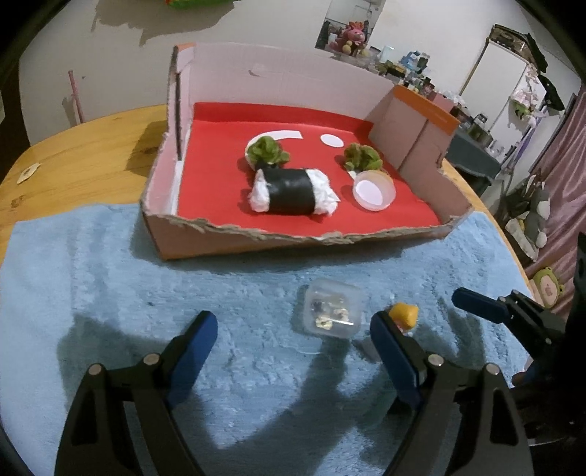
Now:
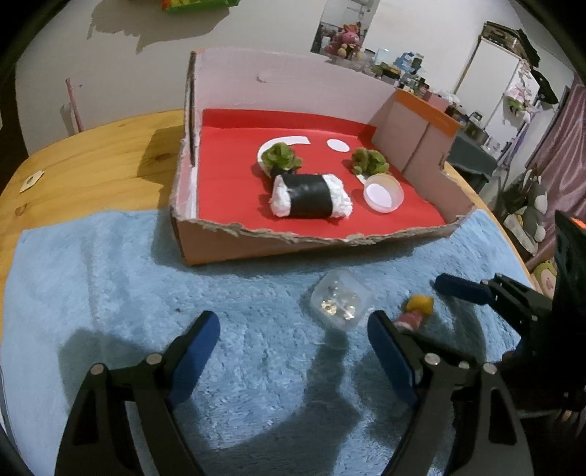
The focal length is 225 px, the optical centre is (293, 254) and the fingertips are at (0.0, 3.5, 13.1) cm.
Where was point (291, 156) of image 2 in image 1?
[277, 150]
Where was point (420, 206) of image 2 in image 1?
[413, 205]
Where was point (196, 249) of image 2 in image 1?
[169, 244]
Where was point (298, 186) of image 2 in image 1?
[278, 181]
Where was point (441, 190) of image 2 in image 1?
[437, 189]
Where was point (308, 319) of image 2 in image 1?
[280, 320]
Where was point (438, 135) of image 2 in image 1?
[436, 132]
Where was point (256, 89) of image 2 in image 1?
[249, 83]
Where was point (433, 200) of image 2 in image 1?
[428, 199]
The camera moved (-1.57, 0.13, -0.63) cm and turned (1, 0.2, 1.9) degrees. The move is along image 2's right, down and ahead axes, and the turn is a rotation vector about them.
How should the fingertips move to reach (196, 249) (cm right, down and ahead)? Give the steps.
Match in image 1: (169, 244)
Lens distortion: too large to triangulate
Depth by eye ≈ 11.5 cm
Right of the camera ≈ -5.3 cm
Down from the camera ≈ -0.3 cm
Offset = (right, down, depth) - fingertips = (-5.3, -0.3, 11.5) - (0.0, 3.5, 13.1) = (-5.3, -3.8, -1.6) cm
Between the fingers? no
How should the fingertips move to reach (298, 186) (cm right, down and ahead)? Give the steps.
Match in image 1: (278, 181)
Lens distortion: small
Without the rotation = (278, 181) rotated by (-1, -0.2, -1.9) degrees = (275, 186)
Parallax in x = 275 - 298 = -23 px
Pixels from centre = 275 - 293 = -18 px
Depth = (focal length × move right - pixels from centre × move ahead) / parallax = (225 × (-1.57) - (-18) × (-0.63)) / (-23) = (-353.25 - 11.34) / (-23) = -364.59 / (-23) = 15.9 cm
Right of the camera = (x - centre x) × depth / focal length = (298 - 293) × 15.9 / 225 = 0.4 cm
Down from the camera = (y - centre y) × depth / focal length = (186 - 254) × 15.9 / 225 = -4.8 cm
Offset = (right, down, depth) - fingertips = (0.4, -4.8, 15.9) - (0.0, 3.5, 13.1) = (0.4, -8.3, 2.8) cm
Between the fingers? no
